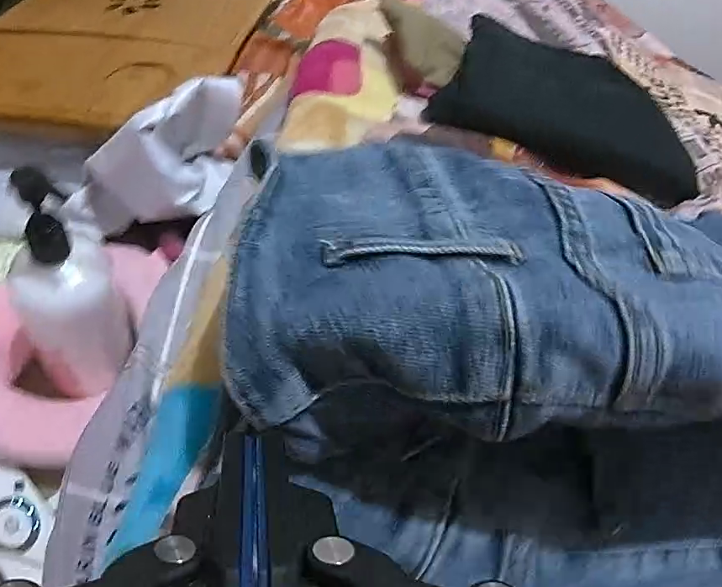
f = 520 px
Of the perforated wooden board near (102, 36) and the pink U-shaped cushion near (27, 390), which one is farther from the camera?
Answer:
The perforated wooden board.
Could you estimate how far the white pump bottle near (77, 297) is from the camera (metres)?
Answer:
~0.254 metres.
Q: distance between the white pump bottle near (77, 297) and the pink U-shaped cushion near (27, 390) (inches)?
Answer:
~4.5 inches.
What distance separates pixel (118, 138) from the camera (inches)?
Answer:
~13.4 inches.
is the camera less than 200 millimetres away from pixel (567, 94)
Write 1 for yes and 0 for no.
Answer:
0
